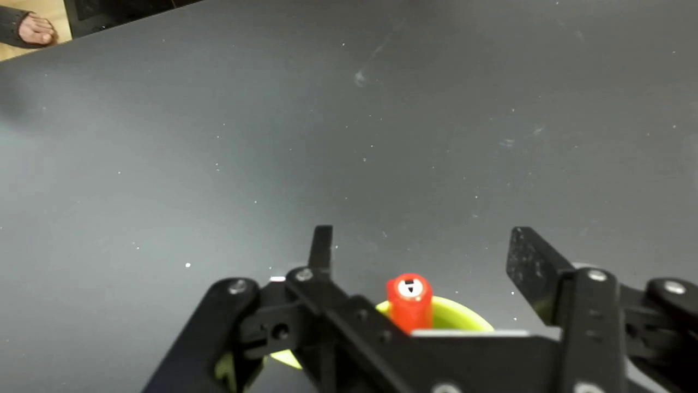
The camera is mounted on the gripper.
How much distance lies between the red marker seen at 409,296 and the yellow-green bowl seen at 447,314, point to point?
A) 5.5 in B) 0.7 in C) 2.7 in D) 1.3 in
D) 1.3 in
